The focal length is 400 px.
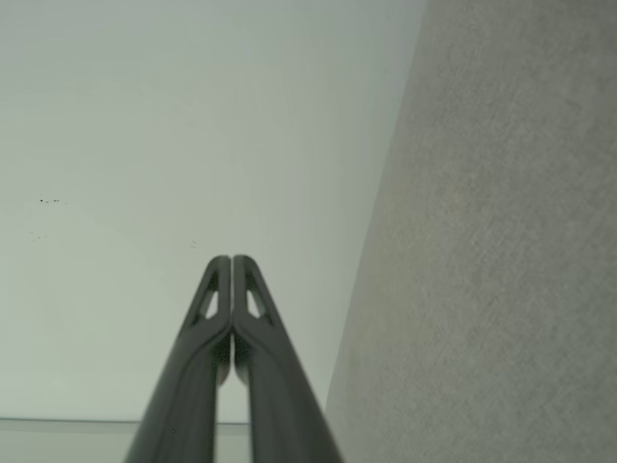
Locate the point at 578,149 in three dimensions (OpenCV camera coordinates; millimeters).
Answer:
(112, -34, 187)

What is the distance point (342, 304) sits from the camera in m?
0.820

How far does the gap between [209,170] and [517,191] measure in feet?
1.604

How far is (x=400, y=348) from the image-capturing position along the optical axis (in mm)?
350

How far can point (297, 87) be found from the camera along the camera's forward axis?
22.48 inches

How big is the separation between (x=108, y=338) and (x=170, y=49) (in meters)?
0.641

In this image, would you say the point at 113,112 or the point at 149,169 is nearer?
the point at 113,112

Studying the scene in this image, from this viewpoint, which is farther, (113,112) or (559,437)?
(113,112)

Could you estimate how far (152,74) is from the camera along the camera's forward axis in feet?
1.750

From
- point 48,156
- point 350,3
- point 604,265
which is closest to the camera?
point 604,265

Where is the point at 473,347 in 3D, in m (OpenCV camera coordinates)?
(0.097, 0.069, 0.252)

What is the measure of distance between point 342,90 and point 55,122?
0.438m

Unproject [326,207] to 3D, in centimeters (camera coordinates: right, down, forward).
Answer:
(2.9, -4.2, 68.8)

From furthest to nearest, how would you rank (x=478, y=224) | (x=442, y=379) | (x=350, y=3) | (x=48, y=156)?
1. (x=48, y=156)
2. (x=350, y=3)
3. (x=442, y=379)
4. (x=478, y=224)

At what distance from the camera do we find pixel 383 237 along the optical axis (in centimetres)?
40.1

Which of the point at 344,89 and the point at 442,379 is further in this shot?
the point at 344,89

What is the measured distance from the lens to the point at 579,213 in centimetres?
18.5

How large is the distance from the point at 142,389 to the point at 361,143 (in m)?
0.793

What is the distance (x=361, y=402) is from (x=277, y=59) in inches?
17.78

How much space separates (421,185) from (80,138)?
51.8cm

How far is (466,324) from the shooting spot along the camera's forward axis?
26.0 cm

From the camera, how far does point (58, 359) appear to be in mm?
841

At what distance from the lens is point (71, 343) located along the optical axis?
816mm
